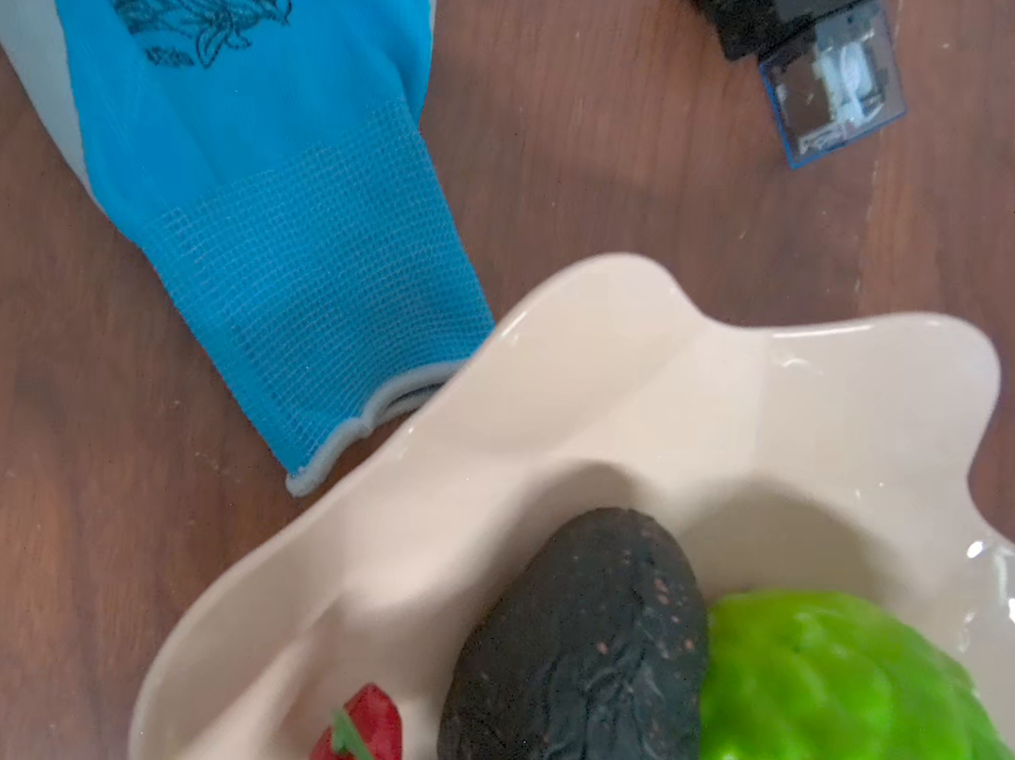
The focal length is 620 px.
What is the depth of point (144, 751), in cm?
9.8
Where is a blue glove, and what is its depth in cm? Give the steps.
Position in the image: (252, 131)
Edge pixels: (95, 202), (433, 19)
Size in the image = sqrt((433 - 95)**2 + (202 - 19)**2) = 384 px
Physical size ~ 9.4 cm
Distance from the camera = focal length * physical size / size in the image = 620 * 9.4 / 384 = 15.2 cm
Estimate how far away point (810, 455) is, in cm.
16.6
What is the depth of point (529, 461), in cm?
14.8
